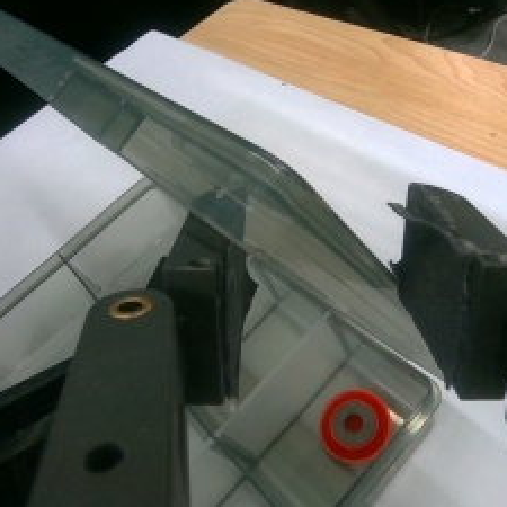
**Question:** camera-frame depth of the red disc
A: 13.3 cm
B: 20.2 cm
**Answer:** B

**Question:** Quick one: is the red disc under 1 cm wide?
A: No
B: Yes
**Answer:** A

